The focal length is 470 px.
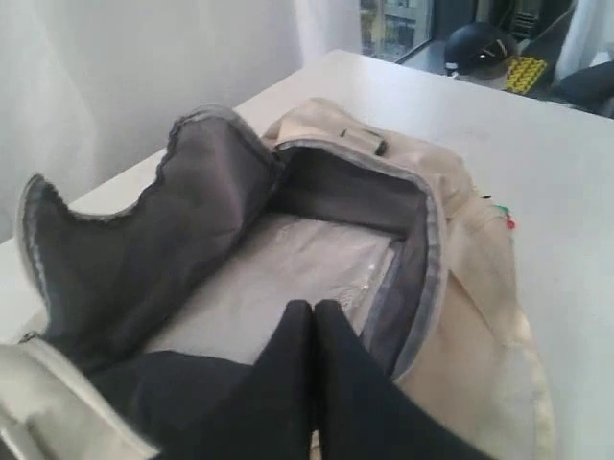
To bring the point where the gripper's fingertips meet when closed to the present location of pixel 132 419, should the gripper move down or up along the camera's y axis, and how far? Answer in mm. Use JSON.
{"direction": "down", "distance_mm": 85}

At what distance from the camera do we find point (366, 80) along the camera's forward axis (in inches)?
36.08

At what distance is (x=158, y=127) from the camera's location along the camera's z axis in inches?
32.29

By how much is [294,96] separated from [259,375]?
859 mm

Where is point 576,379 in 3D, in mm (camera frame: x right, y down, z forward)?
(236, 149, 417)

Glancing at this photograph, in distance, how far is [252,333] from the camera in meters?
0.404

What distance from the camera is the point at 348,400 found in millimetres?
74

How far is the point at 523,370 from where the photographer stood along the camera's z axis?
1.337 feet

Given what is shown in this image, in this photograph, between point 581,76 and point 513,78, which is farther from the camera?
point 513,78

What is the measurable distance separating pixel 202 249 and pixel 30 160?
0.402 meters

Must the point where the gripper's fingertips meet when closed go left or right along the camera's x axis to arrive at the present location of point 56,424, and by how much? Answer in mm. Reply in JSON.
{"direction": "left", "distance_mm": 137}

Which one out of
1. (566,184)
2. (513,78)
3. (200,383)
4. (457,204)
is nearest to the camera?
(200,383)

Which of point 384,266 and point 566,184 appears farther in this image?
point 566,184

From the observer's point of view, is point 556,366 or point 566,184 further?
point 566,184

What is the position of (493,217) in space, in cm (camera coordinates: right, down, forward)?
(16.8, 0.7, 42.3)

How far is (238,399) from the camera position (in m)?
0.075

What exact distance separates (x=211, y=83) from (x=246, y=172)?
1.507ft

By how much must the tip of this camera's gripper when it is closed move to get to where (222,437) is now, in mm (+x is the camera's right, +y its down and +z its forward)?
(-13, -1, -56)

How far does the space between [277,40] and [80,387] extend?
0.820m

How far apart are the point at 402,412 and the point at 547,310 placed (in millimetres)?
468

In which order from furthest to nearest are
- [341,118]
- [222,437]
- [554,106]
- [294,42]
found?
[294,42], [554,106], [341,118], [222,437]

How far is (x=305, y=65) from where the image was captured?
1.039m

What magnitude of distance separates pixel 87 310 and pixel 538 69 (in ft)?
6.985

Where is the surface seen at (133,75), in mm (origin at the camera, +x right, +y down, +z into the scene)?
(-273, -212, 755)

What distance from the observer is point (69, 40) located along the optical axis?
67.0 centimetres

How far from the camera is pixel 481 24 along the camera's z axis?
1678mm

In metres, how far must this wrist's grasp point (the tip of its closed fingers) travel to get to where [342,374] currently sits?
0.038
